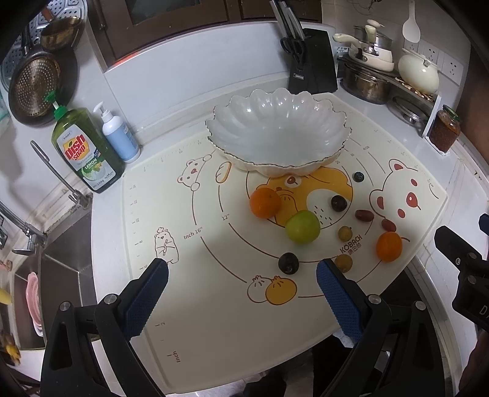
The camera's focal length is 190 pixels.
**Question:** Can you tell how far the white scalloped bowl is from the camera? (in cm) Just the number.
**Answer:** 39.2

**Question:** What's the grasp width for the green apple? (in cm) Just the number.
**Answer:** 4.6

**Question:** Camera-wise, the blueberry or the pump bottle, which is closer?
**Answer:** blueberry

